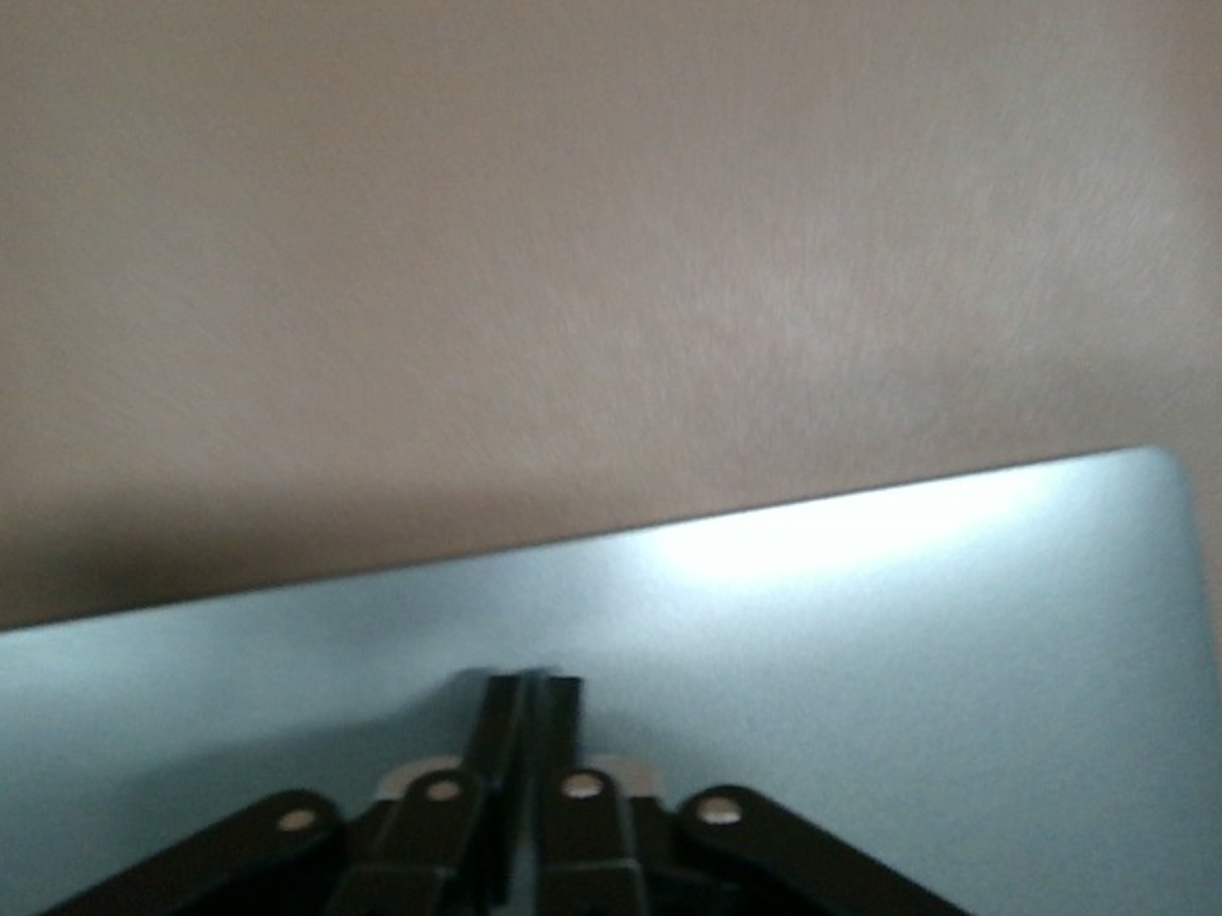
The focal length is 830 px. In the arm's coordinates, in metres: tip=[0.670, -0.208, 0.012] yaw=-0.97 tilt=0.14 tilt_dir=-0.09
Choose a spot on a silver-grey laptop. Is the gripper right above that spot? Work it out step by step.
Silver-grey laptop: at (957, 670)
Where the gripper would land: (535, 700)
Gap right in the image ~ 0.097 m
Gap up in the image ~ 0.003 m
Image right, in the arm's axes = (cos(yaw), sin(yaw)) = (cos(-0.97), sin(-0.97)) = (0.565, -0.825)
Image up, in the arm's axes = (-sin(yaw), cos(yaw)) = (0.825, 0.565)
Move = gap right * image right + gap up * image up = 0.097 * (0.565, -0.825) + 0.003 * (0.825, 0.565) = (0.057, -0.078) m
Goal = tip + move = (0.670, -0.208) + (0.057, -0.078) = (0.727, -0.286) m
Distance to move = sqrt(0.057**2 + (-0.078)**2) = 0.097 m
Lined up (within 0.02 m)? 0.097 >= 0.02, so no
